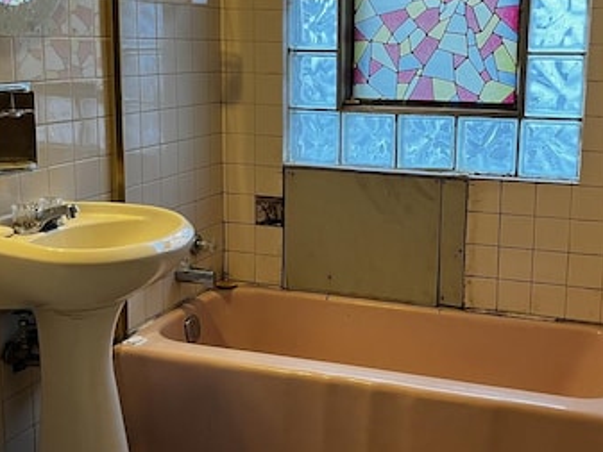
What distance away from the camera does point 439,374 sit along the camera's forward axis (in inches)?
116

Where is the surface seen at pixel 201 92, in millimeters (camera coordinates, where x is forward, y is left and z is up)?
(3004, 355, 478)

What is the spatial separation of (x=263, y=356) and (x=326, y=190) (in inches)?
29.4

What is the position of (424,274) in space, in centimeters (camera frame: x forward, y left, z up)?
(297, -43, -17)

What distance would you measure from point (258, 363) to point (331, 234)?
73 cm

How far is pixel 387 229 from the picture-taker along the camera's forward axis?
3.00m

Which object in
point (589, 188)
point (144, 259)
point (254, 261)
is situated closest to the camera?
point (144, 259)

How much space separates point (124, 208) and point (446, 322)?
122 centimetres

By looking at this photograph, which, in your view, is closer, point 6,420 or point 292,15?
point 6,420

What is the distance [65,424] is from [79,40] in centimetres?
104

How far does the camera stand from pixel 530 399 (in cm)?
226

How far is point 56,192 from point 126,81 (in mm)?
428

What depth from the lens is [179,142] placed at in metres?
2.89

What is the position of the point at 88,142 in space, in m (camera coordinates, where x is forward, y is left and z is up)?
(2.44, 0.61, 0.24)

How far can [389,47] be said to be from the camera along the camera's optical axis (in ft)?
9.75

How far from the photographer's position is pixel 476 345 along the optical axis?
9.53ft

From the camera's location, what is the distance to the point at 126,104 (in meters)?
2.55

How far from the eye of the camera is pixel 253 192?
3191 millimetres

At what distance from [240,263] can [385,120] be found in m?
0.79

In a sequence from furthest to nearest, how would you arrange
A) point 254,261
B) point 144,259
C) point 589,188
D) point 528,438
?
point 254,261
point 589,188
point 528,438
point 144,259

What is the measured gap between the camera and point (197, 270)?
2.89 metres

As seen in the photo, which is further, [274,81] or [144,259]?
[274,81]

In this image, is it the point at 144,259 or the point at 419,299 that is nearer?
the point at 144,259
